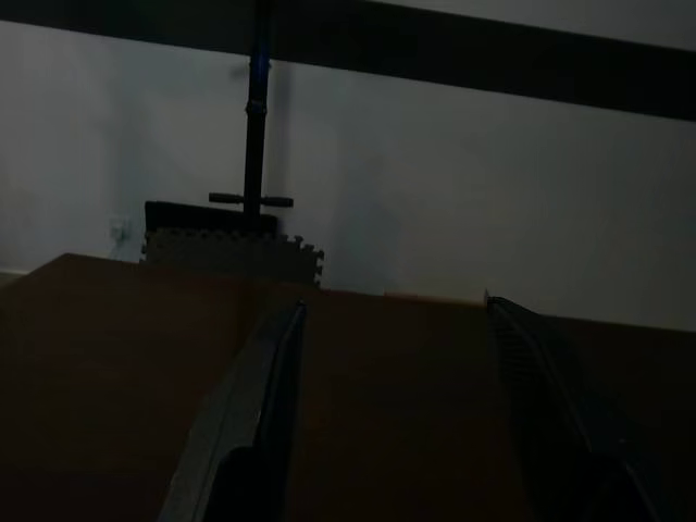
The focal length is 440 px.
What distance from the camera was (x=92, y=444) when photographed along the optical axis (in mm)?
267

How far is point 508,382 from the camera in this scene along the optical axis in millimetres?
97

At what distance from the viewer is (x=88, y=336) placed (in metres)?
0.376

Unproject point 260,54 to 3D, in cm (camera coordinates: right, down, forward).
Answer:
(-23.1, -49.4, 108.9)

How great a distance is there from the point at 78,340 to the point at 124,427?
0.126 m

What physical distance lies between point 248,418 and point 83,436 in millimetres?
266

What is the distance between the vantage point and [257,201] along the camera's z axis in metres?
1.216

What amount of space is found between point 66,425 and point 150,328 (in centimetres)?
13.0

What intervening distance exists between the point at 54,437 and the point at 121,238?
4.277 feet

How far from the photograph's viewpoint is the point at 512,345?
0.094m

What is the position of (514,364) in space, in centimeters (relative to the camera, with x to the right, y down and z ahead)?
(3.4, 2.3, 9.3)

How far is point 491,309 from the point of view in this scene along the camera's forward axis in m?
0.110

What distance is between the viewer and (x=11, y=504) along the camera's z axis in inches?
8.92

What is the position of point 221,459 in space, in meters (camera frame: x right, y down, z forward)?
(-0.019, 0.030, 0.064)

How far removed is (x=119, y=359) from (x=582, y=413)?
363 mm

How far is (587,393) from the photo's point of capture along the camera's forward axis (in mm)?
74

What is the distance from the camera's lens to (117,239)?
56.18 inches
